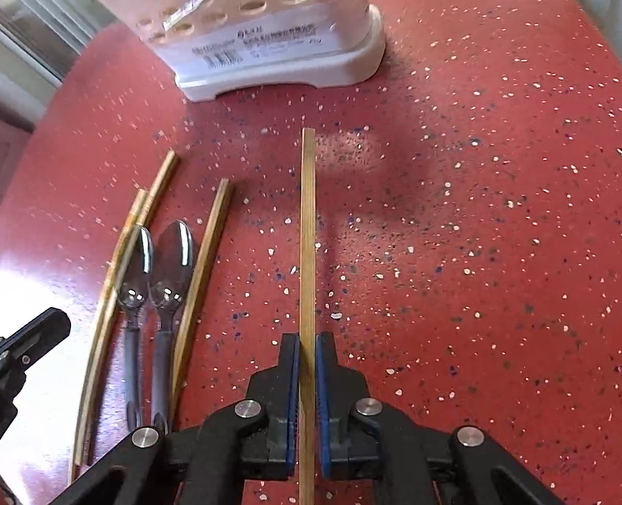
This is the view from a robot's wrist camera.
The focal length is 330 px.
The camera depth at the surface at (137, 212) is 20 cm.
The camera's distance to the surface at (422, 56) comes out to 18 cm.
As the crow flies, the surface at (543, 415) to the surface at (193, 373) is 17 cm.
